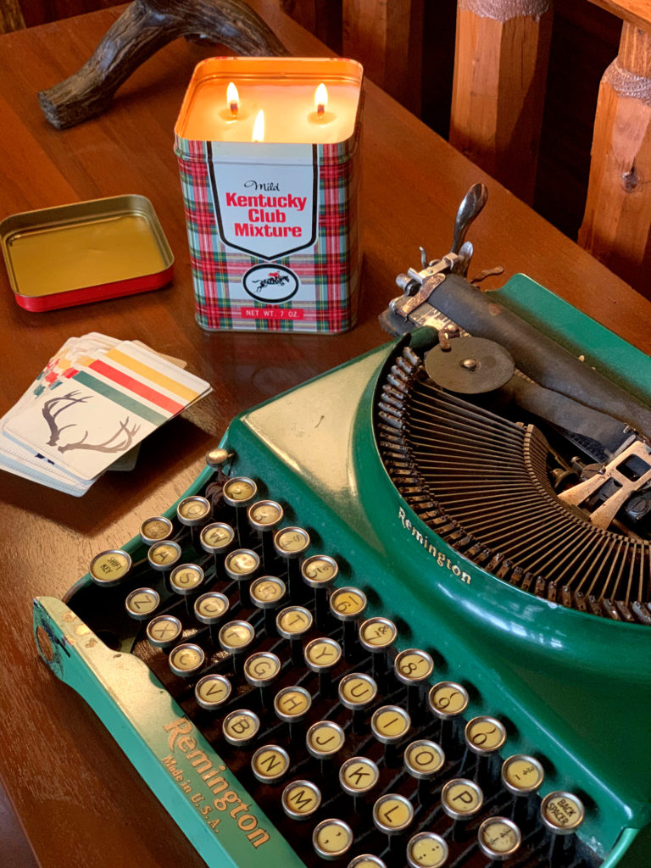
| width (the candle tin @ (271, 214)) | 0.086m |
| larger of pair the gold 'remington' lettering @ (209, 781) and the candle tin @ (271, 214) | the candle tin |
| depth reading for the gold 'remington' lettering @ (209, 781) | 0.624m |
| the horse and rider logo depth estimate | 0.792m |
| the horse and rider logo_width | 0.029m |
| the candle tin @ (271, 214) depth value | 0.759m |
